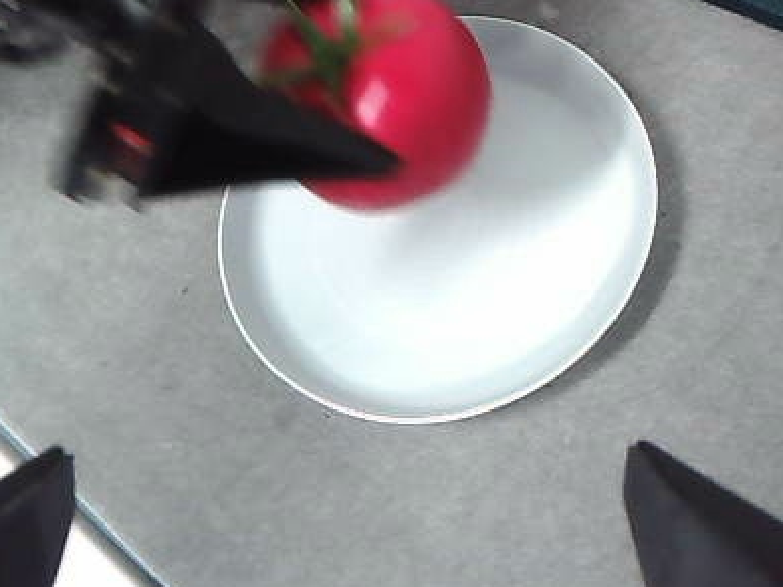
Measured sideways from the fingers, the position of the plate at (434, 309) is 35 mm right.
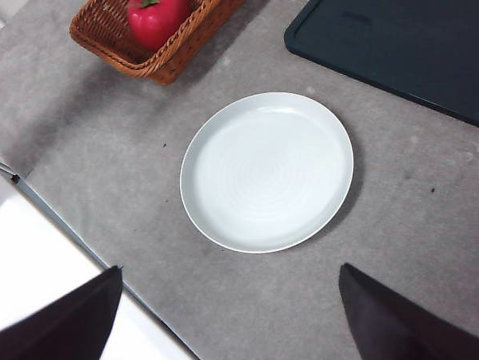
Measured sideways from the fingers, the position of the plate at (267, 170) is 40 mm right.
